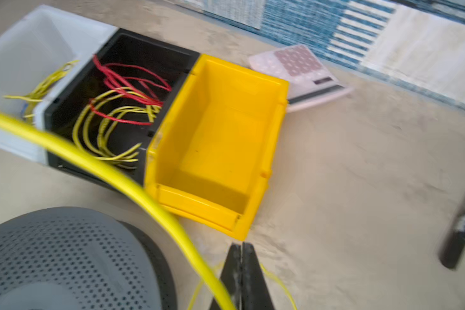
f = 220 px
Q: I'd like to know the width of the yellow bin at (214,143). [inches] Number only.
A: 4.8
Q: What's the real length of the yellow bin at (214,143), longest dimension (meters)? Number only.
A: 0.180
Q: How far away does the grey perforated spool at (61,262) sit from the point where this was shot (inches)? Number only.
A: 7.0
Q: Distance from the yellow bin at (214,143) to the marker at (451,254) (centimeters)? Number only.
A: 32.5
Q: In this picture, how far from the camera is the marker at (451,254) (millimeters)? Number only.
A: 262
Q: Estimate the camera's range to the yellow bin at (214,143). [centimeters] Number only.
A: 30.8
